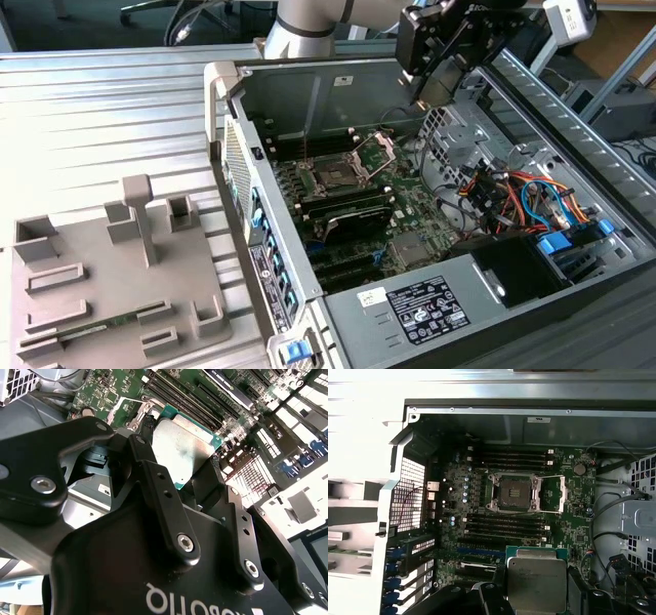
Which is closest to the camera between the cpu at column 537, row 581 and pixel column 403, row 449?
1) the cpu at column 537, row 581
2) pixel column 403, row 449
1) the cpu at column 537, row 581
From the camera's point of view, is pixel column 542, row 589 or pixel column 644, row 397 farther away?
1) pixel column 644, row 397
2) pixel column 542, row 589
1) pixel column 644, row 397
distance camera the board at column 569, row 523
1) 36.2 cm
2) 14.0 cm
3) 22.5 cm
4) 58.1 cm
1) 36.2 cm
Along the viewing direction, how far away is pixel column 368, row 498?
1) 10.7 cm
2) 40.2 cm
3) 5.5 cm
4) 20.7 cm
2) 40.2 cm
